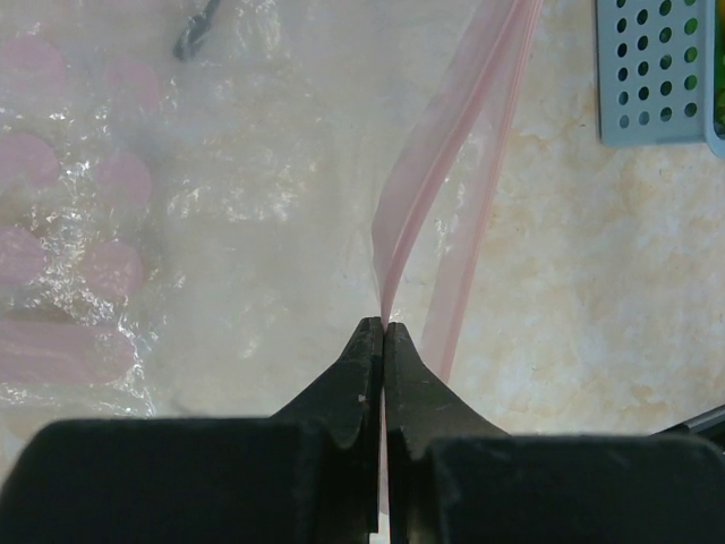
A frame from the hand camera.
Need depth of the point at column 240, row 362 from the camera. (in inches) The camera is 11 in from the point at column 240, row 362.
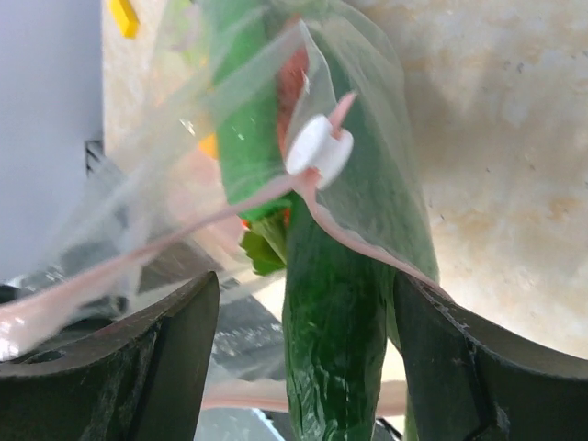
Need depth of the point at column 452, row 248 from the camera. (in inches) The camera is 9 in from the point at column 452, row 248.
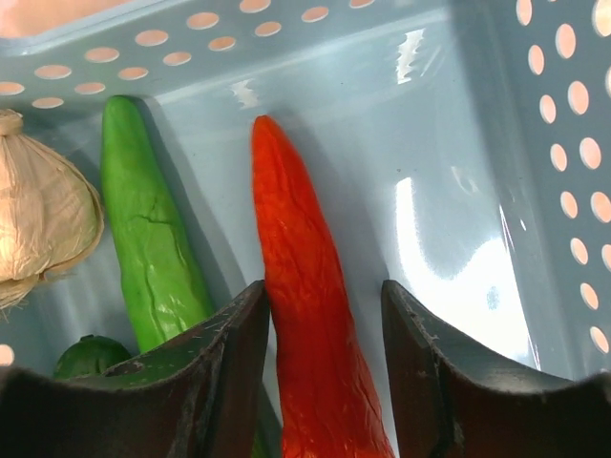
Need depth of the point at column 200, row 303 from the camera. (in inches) The camera is 6 in from the point at column 200, row 303.
